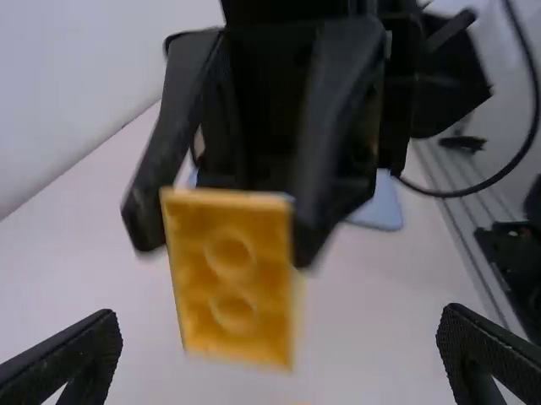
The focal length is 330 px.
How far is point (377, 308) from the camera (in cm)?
42.1
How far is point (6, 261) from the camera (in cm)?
39.4
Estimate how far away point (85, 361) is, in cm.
7.8
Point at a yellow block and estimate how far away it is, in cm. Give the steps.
Location: (199, 283)
Opposite edges: (172, 280), (294, 280)
Apparent size = 294 - 172 = 122 px
True size ≈ 2.9 cm
Distance from the camera = focal length · true size / apparent size = 330 · 2.9 / 122 = 7.8 cm
